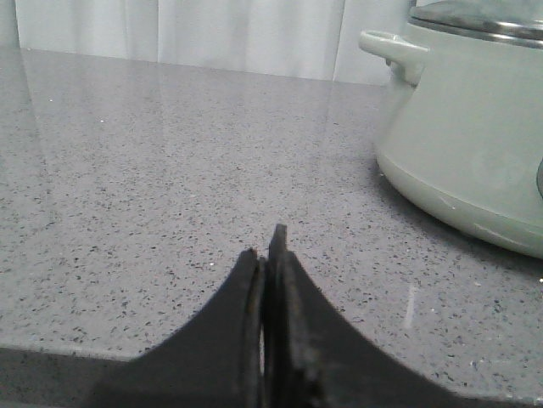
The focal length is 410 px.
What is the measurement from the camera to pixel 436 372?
189mm

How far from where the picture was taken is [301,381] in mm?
65

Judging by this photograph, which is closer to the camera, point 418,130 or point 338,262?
point 338,262

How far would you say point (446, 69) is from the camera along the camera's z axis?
0.27m

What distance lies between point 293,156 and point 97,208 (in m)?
0.19

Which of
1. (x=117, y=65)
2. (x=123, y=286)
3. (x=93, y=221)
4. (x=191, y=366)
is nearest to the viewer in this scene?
(x=191, y=366)

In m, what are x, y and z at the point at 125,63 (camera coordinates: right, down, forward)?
(-0.259, -0.216, 0.742)

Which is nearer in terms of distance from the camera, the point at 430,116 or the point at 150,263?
the point at 150,263

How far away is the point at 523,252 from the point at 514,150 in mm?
69

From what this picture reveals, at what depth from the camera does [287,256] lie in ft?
0.38

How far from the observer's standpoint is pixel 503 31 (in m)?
0.23

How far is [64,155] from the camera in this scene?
370 mm

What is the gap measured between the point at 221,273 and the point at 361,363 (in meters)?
0.18

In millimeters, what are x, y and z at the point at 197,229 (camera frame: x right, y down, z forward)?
(-50, 30, 278)

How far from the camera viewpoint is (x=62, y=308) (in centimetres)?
20.4

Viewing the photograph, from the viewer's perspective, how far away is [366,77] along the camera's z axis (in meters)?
0.75

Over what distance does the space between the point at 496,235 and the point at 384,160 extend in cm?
9.8

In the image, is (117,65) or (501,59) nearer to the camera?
(501,59)

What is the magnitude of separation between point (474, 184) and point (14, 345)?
0.26 meters

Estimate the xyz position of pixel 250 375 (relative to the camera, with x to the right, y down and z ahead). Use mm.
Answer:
(-4, 37, 81)

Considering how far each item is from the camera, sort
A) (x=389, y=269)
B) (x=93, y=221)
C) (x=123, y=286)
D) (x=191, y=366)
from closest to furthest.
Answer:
(x=191, y=366)
(x=123, y=286)
(x=389, y=269)
(x=93, y=221)

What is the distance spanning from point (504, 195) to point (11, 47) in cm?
86.0

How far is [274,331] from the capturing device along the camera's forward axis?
10.3cm
